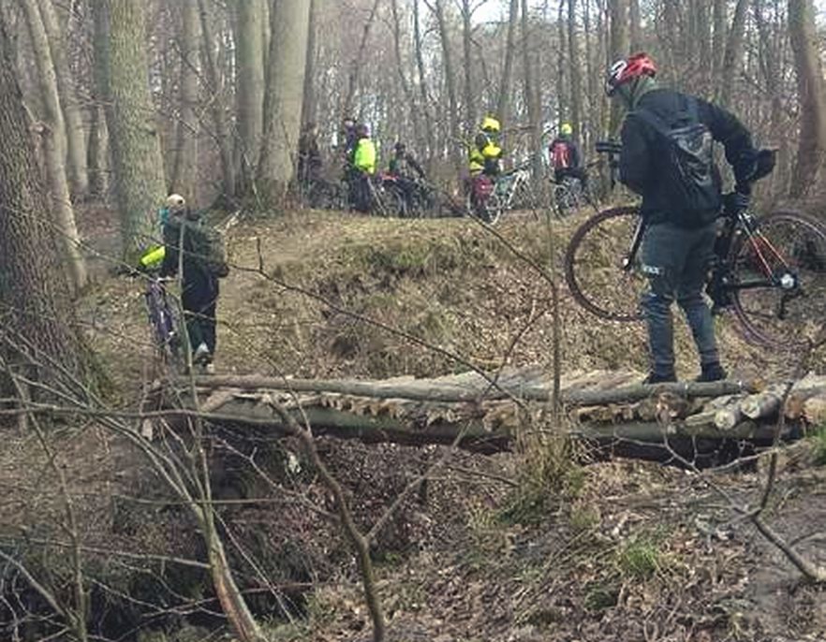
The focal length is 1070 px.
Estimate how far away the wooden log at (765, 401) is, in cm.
530.5
